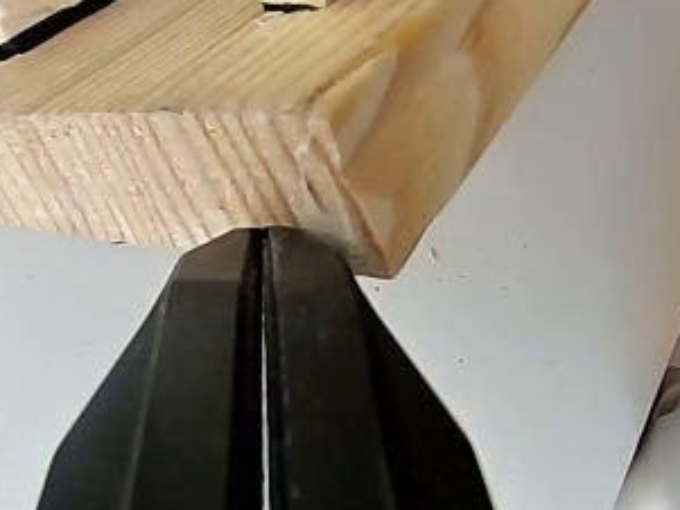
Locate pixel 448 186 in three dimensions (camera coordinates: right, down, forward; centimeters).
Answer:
(1.6, -1.0, 10.4)

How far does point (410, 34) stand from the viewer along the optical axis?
94 mm

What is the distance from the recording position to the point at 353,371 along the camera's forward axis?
6.7 centimetres

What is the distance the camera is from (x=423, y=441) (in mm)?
65

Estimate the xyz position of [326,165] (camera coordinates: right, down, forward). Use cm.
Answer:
(-0.2, -1.1, 8.5)

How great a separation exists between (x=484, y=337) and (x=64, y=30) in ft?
0.50

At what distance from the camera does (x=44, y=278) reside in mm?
167

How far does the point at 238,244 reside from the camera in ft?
0.27

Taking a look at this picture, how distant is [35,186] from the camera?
0.13 meters

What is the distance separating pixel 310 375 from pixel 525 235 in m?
0.20

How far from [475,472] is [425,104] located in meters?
0.05

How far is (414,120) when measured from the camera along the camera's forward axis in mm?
95

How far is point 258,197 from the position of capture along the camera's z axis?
9.2cm

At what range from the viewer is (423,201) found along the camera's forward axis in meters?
0.10

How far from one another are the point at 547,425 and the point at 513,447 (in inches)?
0.61

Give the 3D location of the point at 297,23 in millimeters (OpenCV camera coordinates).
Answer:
(-7, -37, 107)
